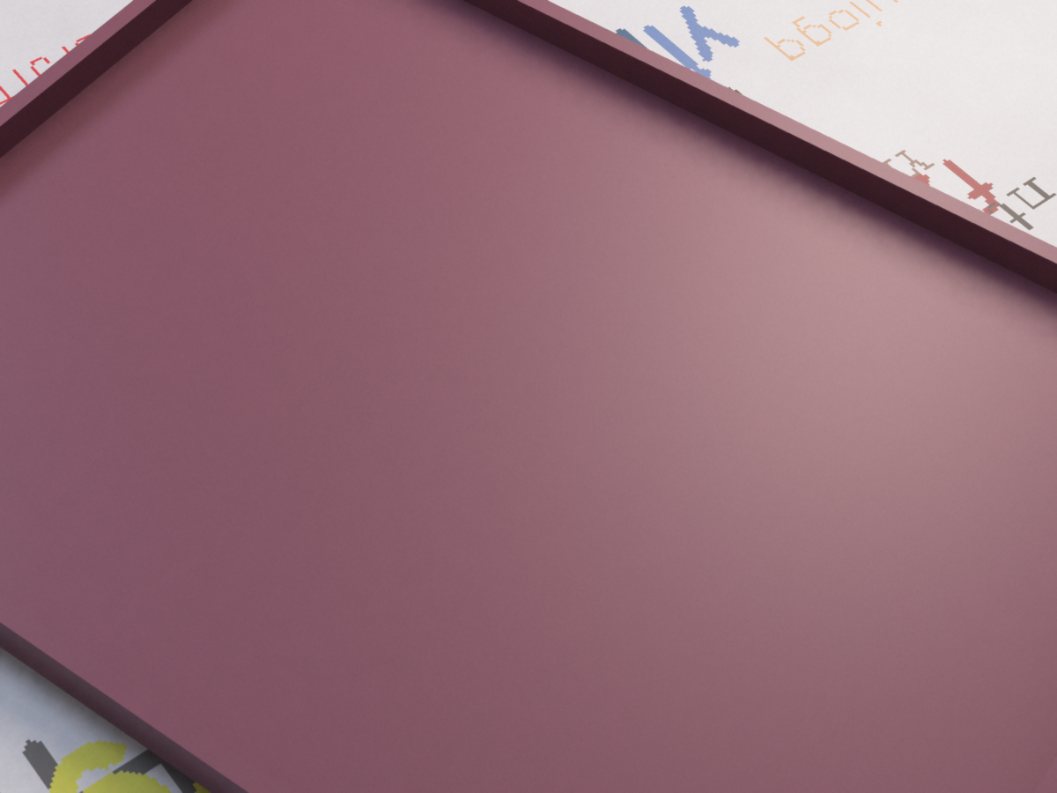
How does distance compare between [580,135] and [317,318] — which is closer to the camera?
[317,318]

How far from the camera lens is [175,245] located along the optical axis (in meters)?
0.384

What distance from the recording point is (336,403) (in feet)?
1.187

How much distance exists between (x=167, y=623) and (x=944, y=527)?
134 millimetres

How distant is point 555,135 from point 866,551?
11.2cm

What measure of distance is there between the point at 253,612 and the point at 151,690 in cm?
2.1

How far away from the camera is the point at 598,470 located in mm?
354

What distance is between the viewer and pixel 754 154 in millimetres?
403

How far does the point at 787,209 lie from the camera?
394 mm

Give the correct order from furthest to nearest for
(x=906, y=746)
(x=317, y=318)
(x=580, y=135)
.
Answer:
(x=580, y=135)
(x=317, y=318)
(x=906, y=746)

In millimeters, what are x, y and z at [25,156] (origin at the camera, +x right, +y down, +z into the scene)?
(-100, -48, 397)

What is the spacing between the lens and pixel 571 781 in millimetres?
317

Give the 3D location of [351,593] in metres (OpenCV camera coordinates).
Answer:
(-0.030, 0.033, 0.337)

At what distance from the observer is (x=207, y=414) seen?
36.0 centimetres

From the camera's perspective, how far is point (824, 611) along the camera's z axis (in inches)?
13.30

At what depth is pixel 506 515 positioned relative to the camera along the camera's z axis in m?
0.348

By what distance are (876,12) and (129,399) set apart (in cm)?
18.4

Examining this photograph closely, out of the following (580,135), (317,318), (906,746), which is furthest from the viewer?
(580,135)

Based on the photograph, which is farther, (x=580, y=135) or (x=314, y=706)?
(x=580, y=135)

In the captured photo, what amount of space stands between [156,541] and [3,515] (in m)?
0.027

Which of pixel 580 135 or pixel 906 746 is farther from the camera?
pixel 580 135

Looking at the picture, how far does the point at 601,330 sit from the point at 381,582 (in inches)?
2.67

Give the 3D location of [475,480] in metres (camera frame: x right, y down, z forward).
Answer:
(-0.009, 0.015, 0.352)
